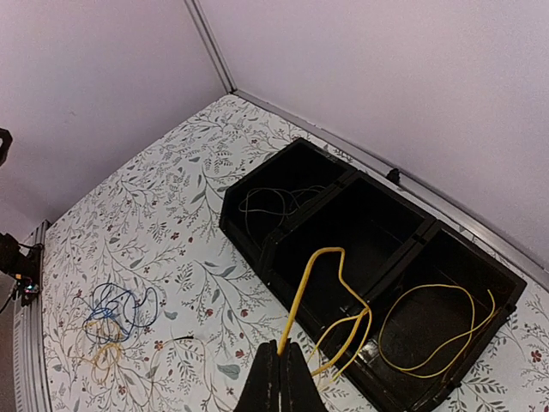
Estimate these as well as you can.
The spot at (381, 354) and the spot at (506, 93) differ in depth, and the closer of them is the spot at (506, 93).
Looking at the spot at (499, 281) and the spot at (32, 200), what sits nearer the lens is the spot at (499, 281).
Along the camera's viewing axis, the spot at (269, 104) is 0.719m out.
Seen from the camera, the spot at (463, 398) lies at a depth of 0.213m.
